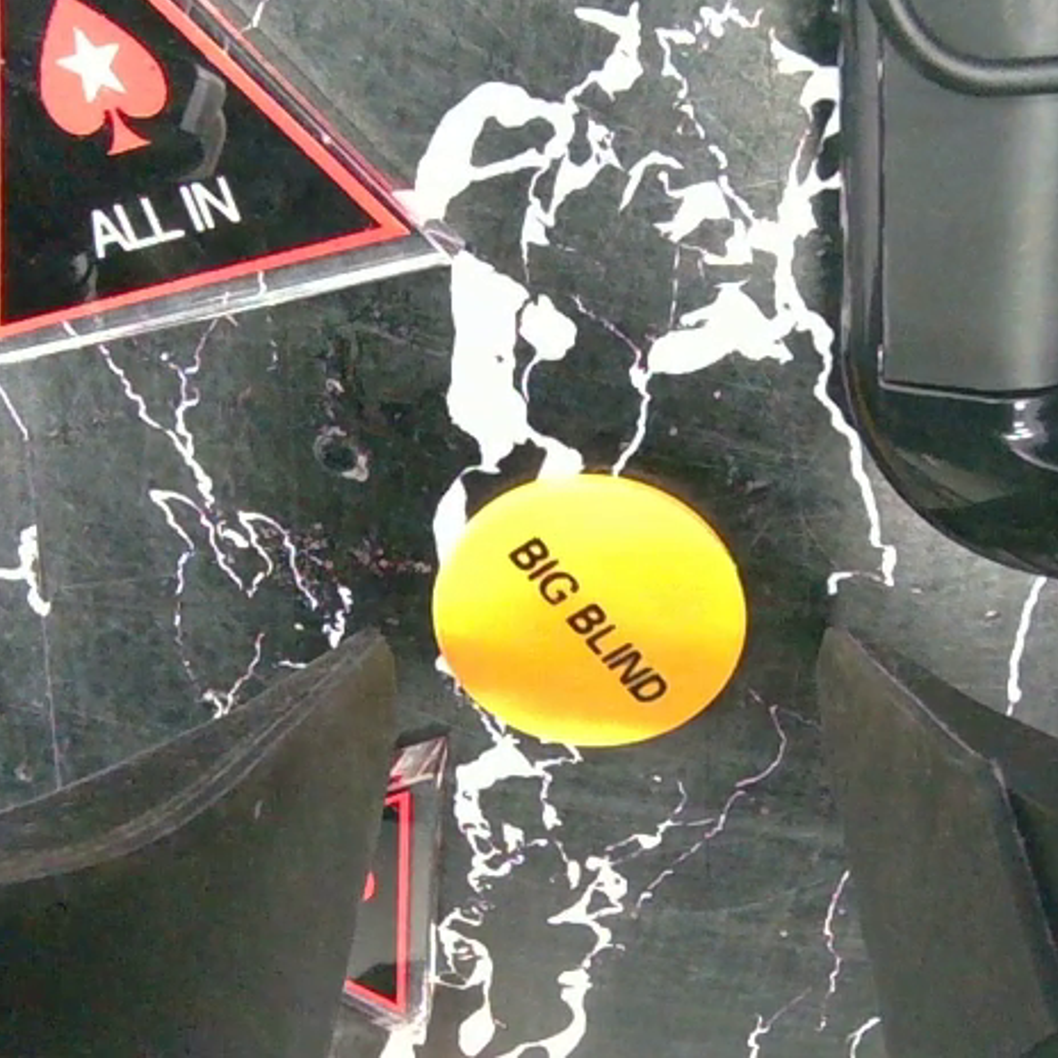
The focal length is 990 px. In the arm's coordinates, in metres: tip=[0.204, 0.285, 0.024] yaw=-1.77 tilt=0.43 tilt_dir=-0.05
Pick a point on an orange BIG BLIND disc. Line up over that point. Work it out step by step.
Orange BIG BLIND disc: pixel (591, 609)
Spot straight below the gripper: (610, 634)
Offset right in the image ≈ -0.003 m
Offset up in the image ≈ 0.004 m
Image right, in the arm's axes = (cos(yaw), sin(yaw)) = (cos(-1.77), sin(-1.77)) = (-0.198, -0.980)
Image up, in the arm's axes = (-sin(yaw), cos(yaw)) = (0.980, -0.198)
Move = offset right × image right + offset up × image up = -0.003 × (-0.198, -0.980) + 0.004 × (0.980, -0.198) = (0.005, 0.002) m
Target = tip + move = (0.204, 0.285) + (0.005, 0.002) = (0.209, 0.287) m
Length of the move = √(0.005² + 0.002²) = 0.005 m
Lined up already (within 0.02 m)? 0.005 < 0.02, so yes
